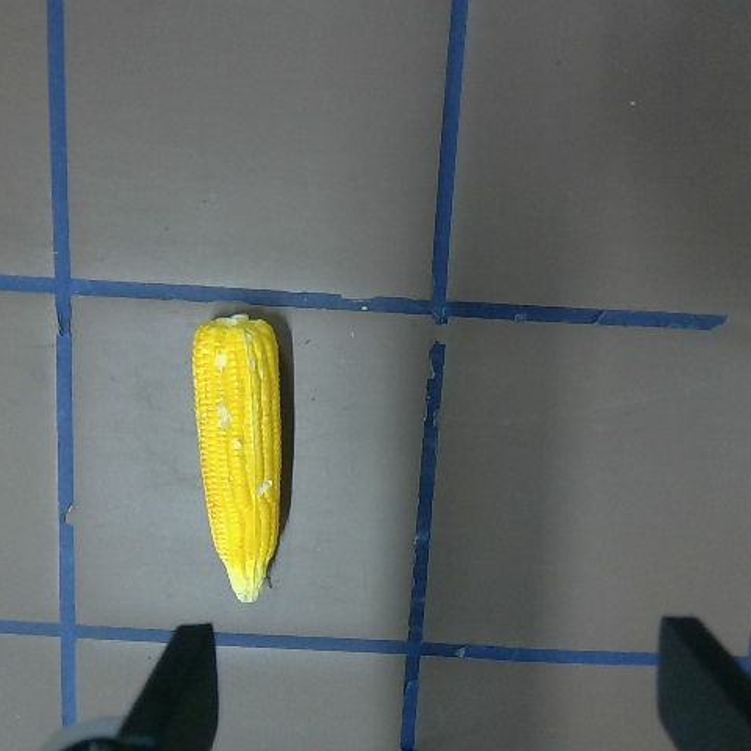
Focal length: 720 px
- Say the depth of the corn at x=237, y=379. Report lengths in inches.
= 16.5
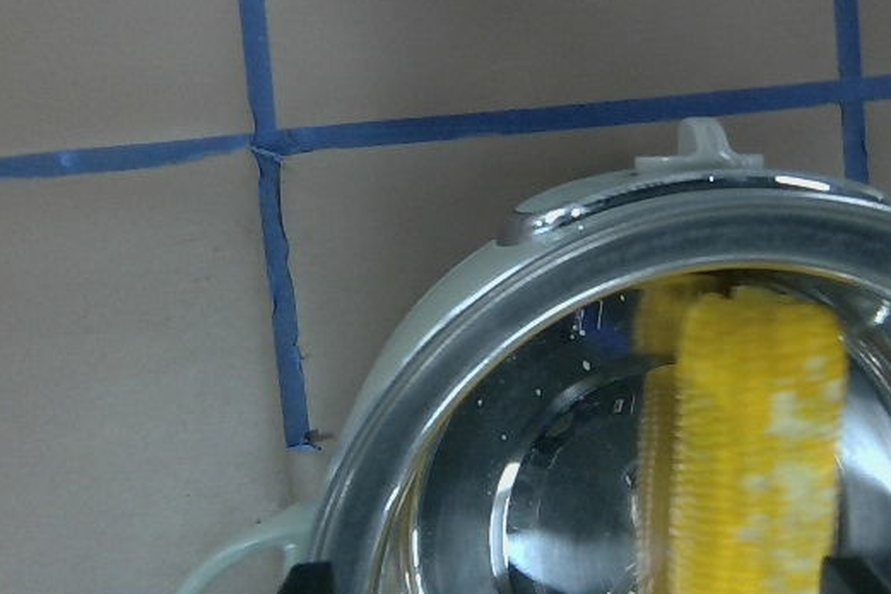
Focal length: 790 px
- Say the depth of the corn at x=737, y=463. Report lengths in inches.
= 9.0
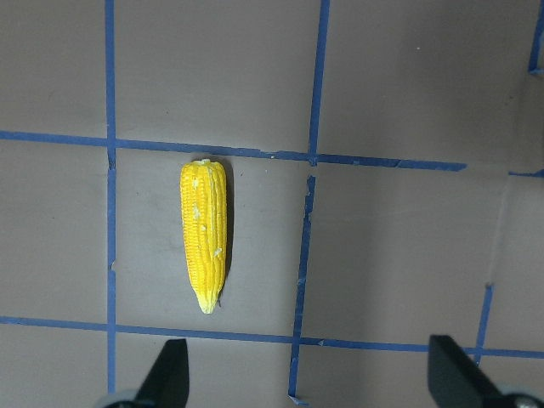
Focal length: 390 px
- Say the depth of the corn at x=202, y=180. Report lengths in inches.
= 16.7
